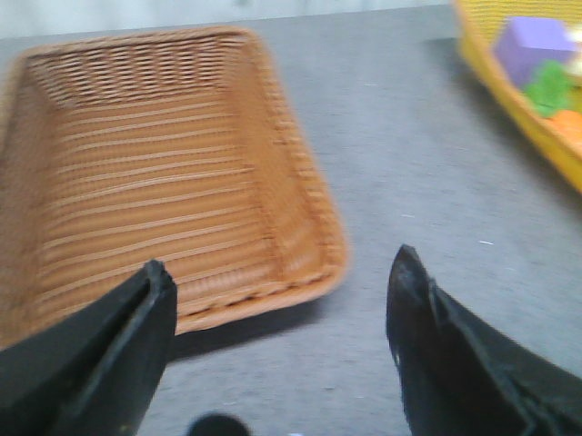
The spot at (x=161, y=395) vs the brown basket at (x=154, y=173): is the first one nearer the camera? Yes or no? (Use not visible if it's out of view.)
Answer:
yes
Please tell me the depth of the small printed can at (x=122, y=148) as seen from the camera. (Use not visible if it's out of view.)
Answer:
not visible
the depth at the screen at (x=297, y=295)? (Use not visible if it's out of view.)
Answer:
not visible
